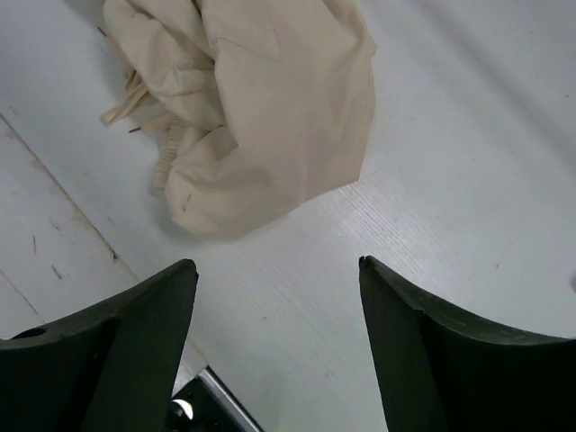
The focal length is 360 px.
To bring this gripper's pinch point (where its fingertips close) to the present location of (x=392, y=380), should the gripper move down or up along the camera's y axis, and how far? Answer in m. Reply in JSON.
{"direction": "down", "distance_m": 0.028}

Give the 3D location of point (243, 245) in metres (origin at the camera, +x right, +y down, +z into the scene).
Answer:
(-0.049, 0.028, 0.375)

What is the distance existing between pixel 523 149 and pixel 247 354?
15.32 inches

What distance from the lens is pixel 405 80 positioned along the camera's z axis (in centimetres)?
41.0

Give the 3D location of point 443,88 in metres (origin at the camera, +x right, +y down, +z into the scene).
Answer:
(0.180, -0.152, 0.413)

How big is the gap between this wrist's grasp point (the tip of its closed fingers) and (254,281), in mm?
231

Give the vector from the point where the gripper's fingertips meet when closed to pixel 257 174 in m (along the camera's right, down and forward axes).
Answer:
(-0.020, -0.054, 0.132)

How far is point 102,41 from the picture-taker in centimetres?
38.6

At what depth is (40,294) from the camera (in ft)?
1.157

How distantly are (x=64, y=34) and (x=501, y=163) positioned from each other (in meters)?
0.511

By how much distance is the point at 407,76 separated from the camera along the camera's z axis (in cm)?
41.1

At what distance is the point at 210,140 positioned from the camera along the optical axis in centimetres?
30.8

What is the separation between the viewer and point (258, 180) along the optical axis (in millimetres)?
287

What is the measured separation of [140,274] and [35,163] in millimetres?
161

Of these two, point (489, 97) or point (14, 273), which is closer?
point (14, 273)

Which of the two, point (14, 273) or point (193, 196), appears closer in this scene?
point (193, 196)

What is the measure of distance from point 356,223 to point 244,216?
0.133 meters

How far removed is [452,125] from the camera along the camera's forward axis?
1.342ft

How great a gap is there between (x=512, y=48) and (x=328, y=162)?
281 millimetres

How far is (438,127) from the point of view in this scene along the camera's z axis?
1.337 ft

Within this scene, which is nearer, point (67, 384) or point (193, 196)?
point (67, 384)

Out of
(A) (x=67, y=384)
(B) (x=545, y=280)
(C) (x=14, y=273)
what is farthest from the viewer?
(B) (x=545, y=280)

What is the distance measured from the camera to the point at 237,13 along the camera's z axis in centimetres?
28.9

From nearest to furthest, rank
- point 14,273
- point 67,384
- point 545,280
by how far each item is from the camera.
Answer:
point 67,384
point 14,273
point 545,280

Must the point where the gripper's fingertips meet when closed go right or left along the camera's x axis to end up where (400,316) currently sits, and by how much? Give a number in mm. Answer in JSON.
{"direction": "right", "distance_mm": 35}

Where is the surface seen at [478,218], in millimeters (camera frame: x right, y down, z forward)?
(213, 0, 400)
